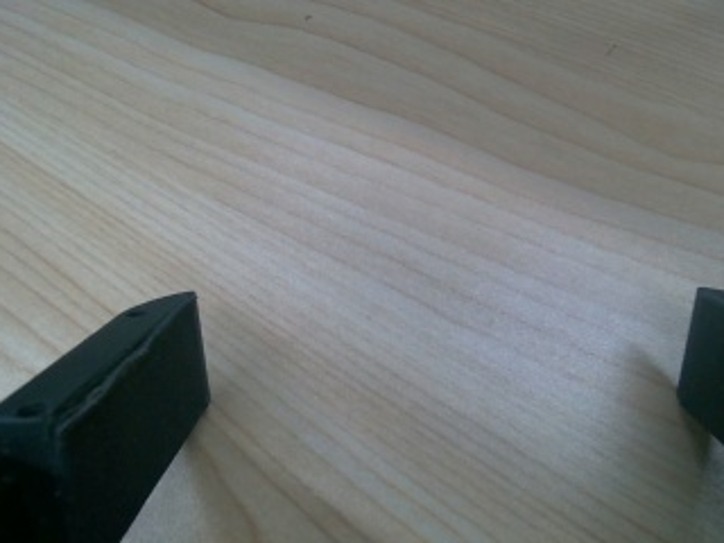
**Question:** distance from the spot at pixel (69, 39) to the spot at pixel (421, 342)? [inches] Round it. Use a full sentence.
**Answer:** In the real scene, the spot at pixel (69, 39) and the spot at pixel (421, 342) are separated by 6 in, point to point.

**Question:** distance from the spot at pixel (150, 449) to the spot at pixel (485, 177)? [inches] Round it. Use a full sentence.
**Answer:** In the real scene, the spot at pixel (150, 449) and the spot at pixel (485, 177) are separated by 4 in, point to point.

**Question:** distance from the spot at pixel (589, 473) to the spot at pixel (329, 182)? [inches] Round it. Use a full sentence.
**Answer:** In the real scene, the spot at pixel (589, 473) and the spot at pixel (329, 182) are separated by 4 in, point to point.

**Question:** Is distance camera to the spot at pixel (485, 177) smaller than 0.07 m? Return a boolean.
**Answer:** false

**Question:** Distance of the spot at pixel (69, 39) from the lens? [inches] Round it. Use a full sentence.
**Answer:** Looking through the camera, the spot at pixel (69, 39) is about 6 in away.

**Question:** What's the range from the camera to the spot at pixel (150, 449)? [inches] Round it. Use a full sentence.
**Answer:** Along the camera's viewing axis, the spot at pixel (150, 449) is 3 in out.

